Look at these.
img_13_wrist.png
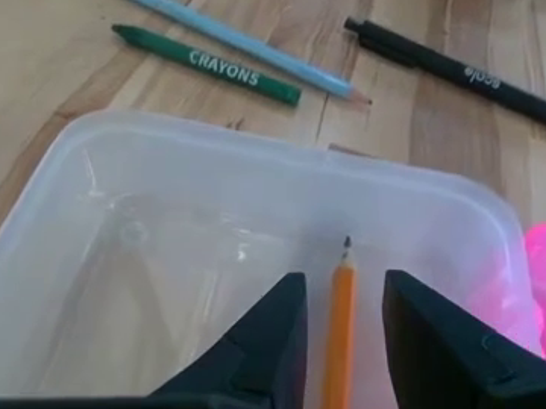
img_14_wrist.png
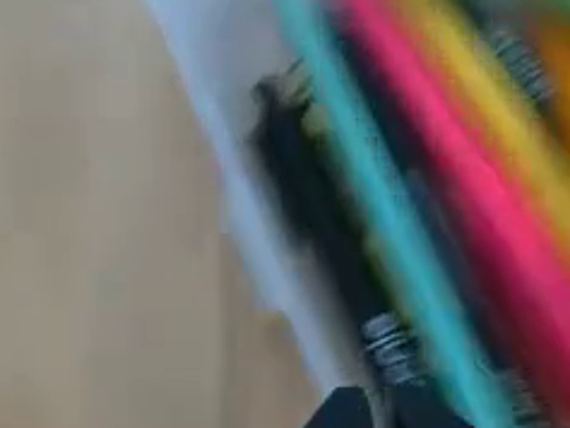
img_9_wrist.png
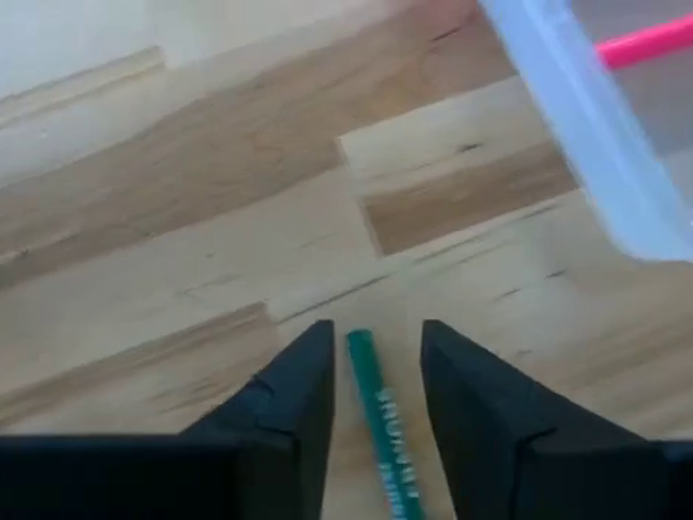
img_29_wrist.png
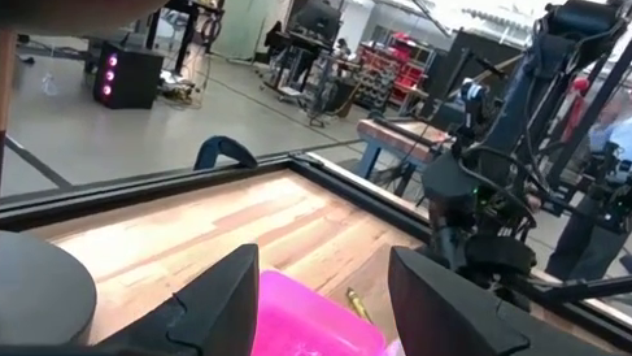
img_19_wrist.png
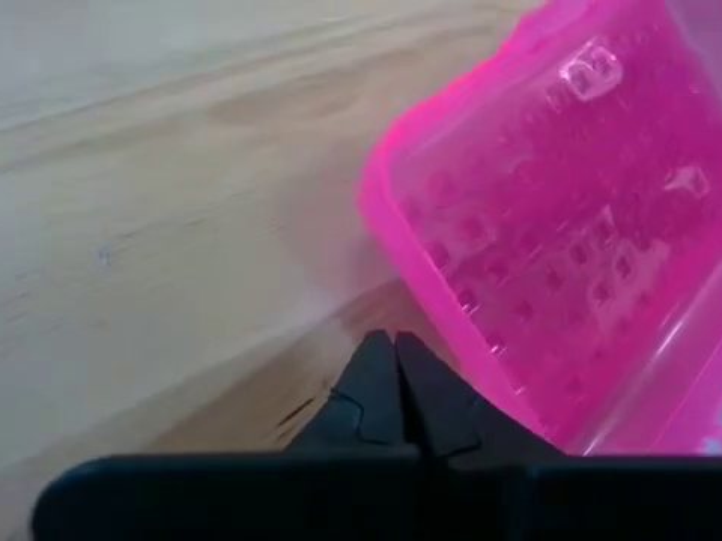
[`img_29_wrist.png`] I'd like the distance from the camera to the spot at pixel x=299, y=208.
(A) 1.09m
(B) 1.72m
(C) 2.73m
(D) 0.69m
(D)

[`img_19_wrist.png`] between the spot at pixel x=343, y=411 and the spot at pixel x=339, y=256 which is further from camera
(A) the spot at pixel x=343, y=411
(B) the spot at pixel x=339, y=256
(B)

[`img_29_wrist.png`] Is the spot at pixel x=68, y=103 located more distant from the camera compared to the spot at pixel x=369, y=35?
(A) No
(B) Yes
(A)

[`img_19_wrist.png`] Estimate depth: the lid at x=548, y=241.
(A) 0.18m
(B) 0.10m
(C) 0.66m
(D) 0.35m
(A)

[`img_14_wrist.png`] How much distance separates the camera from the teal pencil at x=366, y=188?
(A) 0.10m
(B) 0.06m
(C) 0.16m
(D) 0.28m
(C)

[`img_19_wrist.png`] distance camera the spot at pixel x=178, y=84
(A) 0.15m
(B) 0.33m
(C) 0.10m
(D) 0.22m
(A)

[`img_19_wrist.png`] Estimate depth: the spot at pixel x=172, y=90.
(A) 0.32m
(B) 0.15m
(B)

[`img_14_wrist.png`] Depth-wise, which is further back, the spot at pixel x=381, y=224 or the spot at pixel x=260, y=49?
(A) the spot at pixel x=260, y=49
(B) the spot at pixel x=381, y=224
(A)

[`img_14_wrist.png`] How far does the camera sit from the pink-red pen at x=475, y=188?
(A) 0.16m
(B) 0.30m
(A)

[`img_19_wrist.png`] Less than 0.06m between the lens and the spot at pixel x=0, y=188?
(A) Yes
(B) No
(B)

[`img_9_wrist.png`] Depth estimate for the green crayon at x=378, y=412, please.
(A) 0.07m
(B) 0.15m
(B)

